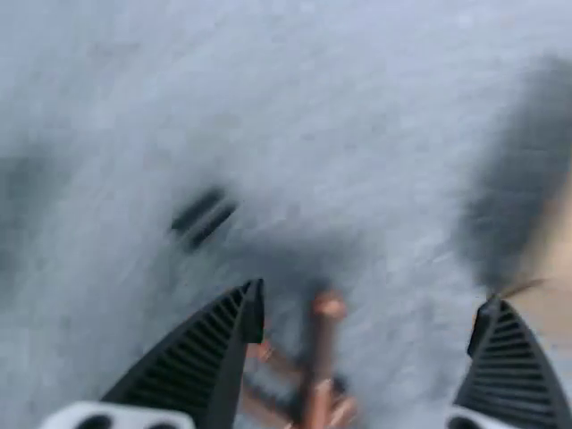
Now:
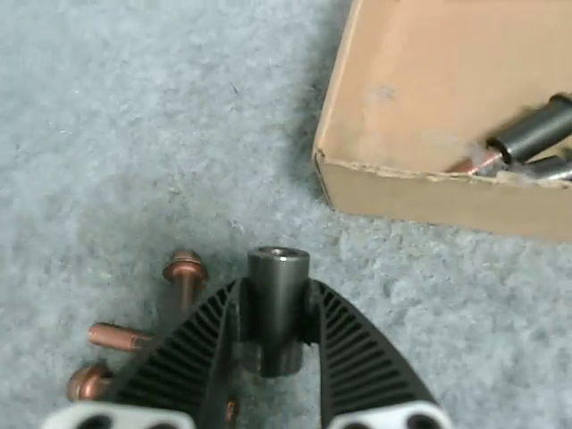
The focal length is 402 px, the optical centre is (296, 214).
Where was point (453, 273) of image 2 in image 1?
out of view
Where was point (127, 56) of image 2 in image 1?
[318, 44]
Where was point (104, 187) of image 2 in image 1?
[267, 180]
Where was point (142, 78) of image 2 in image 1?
[329, 76]
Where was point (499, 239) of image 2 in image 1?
out of view
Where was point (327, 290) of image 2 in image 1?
on the gripper
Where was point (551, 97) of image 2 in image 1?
out of view
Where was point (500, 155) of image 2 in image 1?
out of view
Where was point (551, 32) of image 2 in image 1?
out of view
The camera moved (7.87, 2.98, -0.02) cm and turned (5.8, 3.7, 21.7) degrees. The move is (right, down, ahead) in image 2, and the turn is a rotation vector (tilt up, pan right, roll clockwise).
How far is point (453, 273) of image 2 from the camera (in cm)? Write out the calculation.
Match in image 1: out of view, so can't triangulate
Depth by eye ≈ 17.1 cm
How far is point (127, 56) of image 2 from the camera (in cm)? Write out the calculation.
Match in image 1: (318, 44)
Lens distortion: small
Corrected for the turn = (318, 44) rotated by (-5.8, -3.7, -21.7) degrees = (237, 97)
Parallax in x = 237 − 127 = 110 px
Pixels from centre = 237 − 296 = -59 px
Depth = (focal length × move right − pixels from centre × move ahead) ÷ parallax = (402 × 7.87 − (-59) × (-0.02)) ÷ 110 = (3163.74 − 1.18) ÷ 110 = 3162.56 ÷ 110 = 28.8 cm
